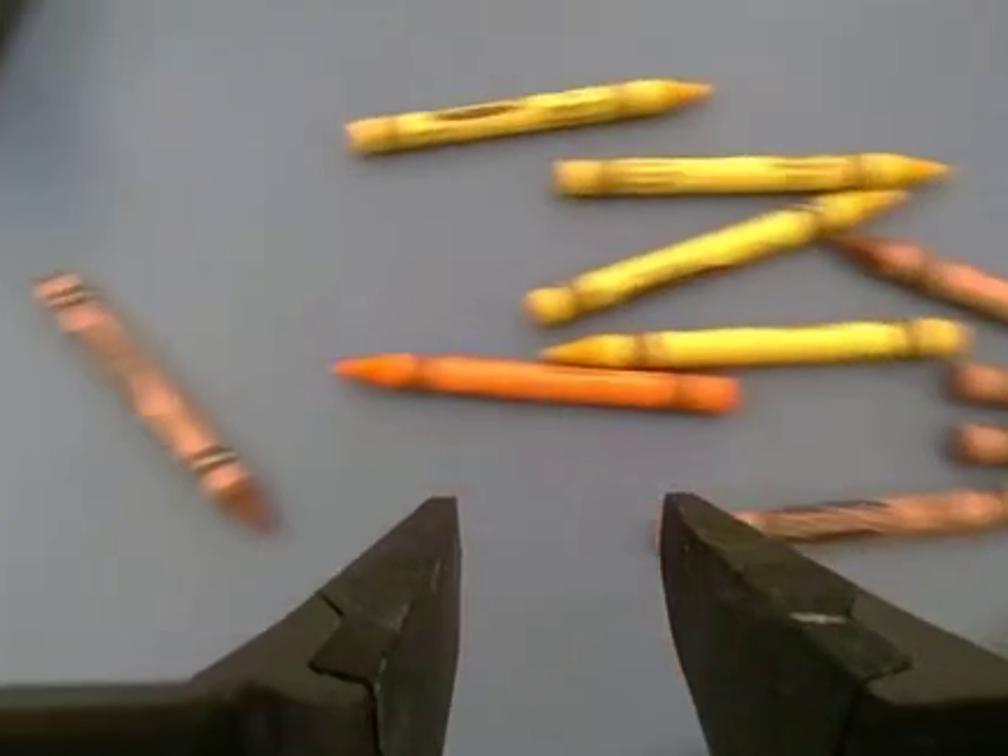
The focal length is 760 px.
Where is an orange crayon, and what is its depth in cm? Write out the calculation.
Pixel: (455, 374)
Endpoints: (337, 366), (737, 397)
Apparent span = √((737 − 337)² + (397 − 366)²) = 401 px
True span ≈ 9.3 cm
Depth = focal length × true span ÷ apparent span = 760 × 9.3 ÷ 401 = 17.6 cm
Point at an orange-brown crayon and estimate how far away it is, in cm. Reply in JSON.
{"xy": [84, 314], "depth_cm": 19.4}
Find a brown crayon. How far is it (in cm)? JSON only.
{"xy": [995, 386], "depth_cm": 16.3}
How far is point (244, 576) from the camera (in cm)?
17.5
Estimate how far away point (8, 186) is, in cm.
21.4
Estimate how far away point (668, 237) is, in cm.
18.7
